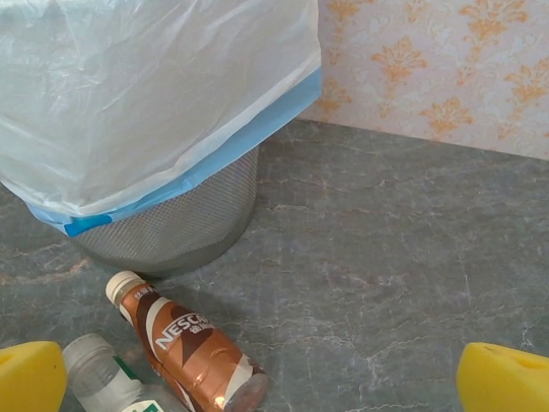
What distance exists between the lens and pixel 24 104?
0.177 metres

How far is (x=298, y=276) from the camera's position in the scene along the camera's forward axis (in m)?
0.391

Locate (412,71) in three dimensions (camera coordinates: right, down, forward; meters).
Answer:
(0.155, -0.152, 0.453)

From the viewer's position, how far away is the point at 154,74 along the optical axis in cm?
18.8

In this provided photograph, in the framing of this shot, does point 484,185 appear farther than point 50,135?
Yes

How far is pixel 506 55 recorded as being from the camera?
0.416 metres

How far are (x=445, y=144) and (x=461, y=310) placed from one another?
0.225 metres

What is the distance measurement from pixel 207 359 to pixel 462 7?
396 mm

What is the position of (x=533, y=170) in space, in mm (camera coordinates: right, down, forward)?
(310, -42, 483)

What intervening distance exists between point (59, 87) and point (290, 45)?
13.8 cm

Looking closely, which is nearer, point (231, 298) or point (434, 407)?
point (434, 407)

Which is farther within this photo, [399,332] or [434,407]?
[399,332]

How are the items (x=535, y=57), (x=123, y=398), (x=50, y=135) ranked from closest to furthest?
1. (x=50, y=135)
2. (x=123, y=398)
3. (x=535, y=57)

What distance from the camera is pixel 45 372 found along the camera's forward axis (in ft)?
0.272

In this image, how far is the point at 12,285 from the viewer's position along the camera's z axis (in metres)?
0.377

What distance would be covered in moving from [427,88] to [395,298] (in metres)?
0.248

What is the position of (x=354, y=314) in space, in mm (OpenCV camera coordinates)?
(74, 100, 369)

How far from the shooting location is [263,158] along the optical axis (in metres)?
0.488

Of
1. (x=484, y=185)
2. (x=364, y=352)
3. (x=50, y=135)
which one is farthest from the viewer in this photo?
(x=484, y=185)

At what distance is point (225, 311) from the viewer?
36.8 centimetres

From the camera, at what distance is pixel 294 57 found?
0.848 ft

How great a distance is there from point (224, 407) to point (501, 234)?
1.102 ft

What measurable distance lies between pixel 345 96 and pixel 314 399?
34.8cm
